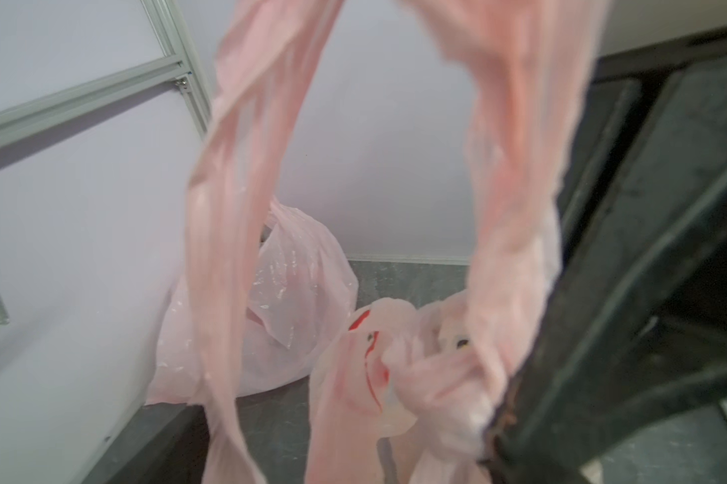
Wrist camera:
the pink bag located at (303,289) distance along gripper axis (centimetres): 38
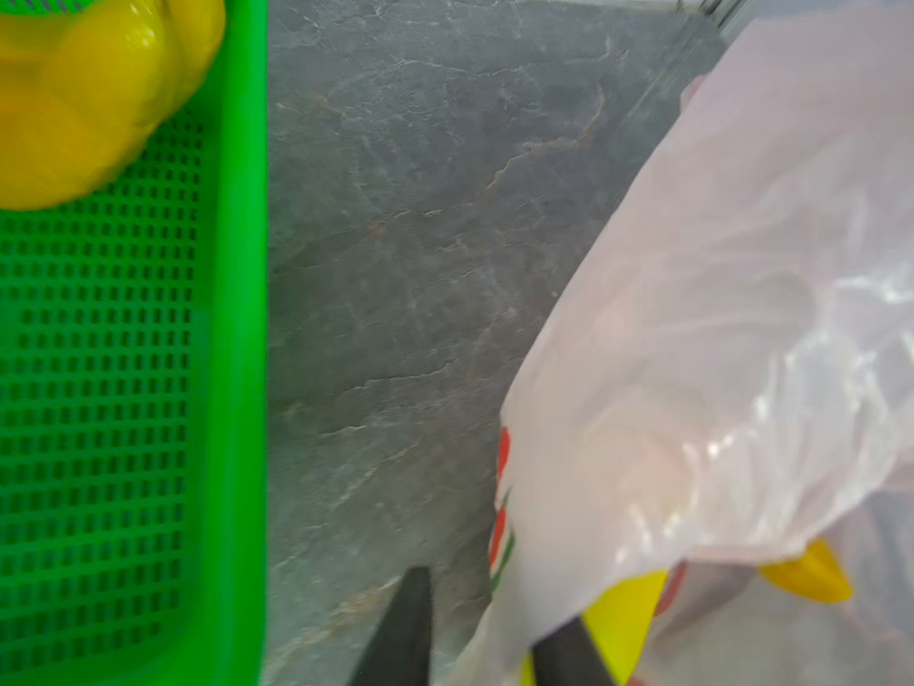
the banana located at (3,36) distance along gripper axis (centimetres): 18
